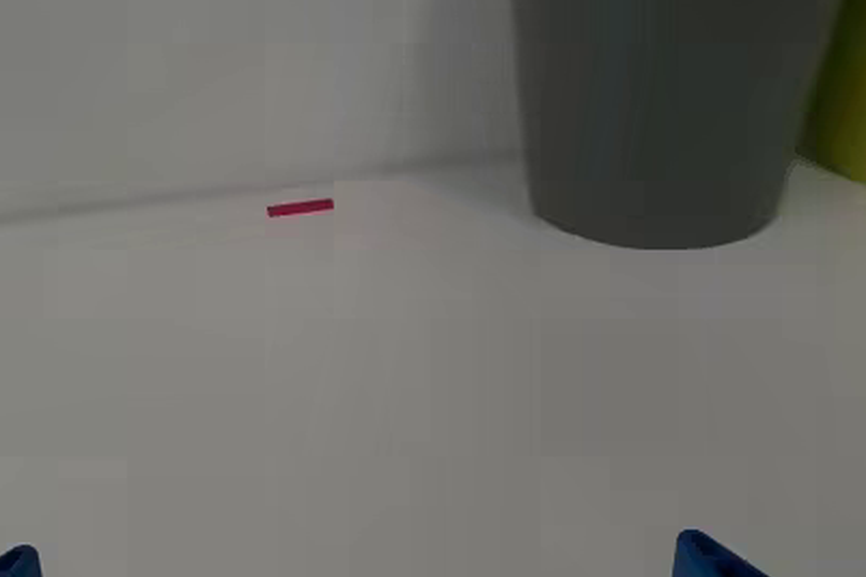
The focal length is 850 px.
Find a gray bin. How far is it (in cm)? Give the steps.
Pixel: (679, 20)
Opposite edges: (516, 40), (836, 15)
Size in the image = sqrt((836 - 516)^2 + (40 - 15)^2) = 321 px
True size ≈ 16.8 cm
Depth = focal length * true size / size in the image = 850 * 16.8 / 321 = 44.5 cm
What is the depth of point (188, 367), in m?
0.439
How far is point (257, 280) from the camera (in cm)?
51.2
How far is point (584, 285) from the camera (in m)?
0.476
